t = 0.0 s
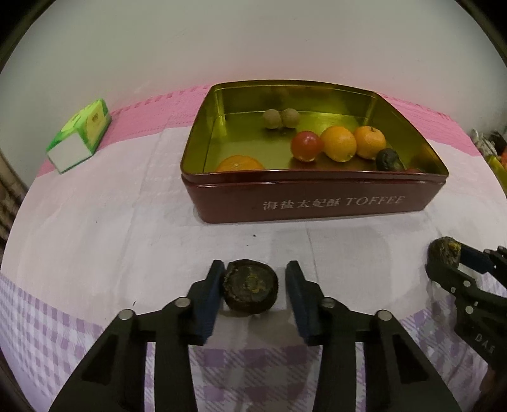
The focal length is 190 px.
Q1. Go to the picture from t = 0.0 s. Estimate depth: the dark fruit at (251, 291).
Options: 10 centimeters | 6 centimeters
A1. 10 centimeters

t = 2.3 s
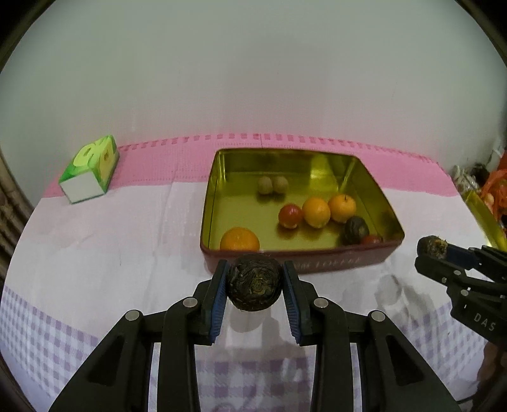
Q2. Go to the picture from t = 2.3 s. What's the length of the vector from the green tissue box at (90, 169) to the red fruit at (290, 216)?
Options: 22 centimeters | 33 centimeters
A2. 33 centimeters

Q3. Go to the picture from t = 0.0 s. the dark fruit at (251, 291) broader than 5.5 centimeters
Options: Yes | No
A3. No

